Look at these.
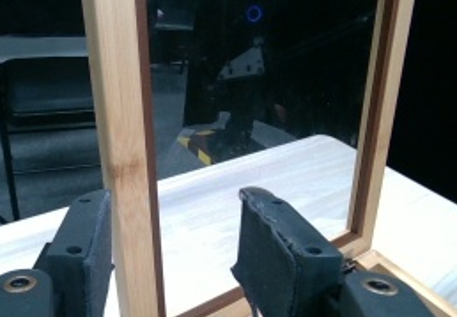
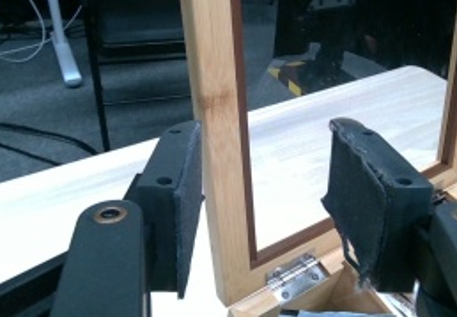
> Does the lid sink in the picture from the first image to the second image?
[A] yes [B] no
[B] no
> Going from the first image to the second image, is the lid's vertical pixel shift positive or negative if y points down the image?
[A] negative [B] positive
[A] negative
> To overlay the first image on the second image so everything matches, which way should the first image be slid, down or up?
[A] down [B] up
[B] up
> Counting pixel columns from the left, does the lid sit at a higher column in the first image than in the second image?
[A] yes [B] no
[B] no
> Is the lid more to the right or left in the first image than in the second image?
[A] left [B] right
[A] left
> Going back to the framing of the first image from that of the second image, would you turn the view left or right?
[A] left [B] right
[B] right
